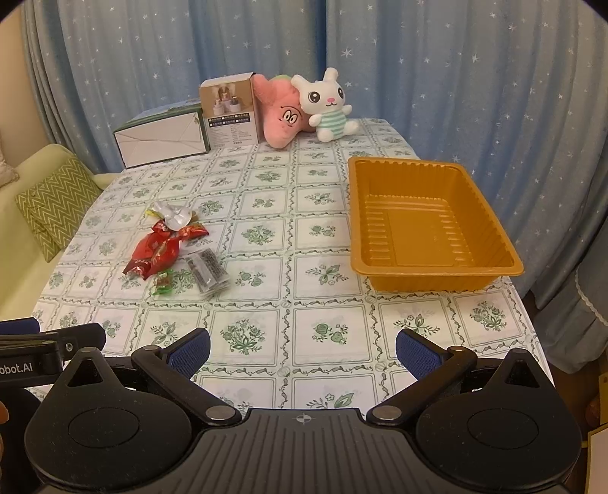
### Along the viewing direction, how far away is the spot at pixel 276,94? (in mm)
639 mm

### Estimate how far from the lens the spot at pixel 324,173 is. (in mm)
564 mm

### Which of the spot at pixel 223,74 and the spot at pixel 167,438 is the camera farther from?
the spot at pixel 223,74

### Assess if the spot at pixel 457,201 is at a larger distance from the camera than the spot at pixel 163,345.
yes

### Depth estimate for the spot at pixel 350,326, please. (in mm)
324 mm

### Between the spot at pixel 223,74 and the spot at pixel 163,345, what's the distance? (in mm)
961 mm

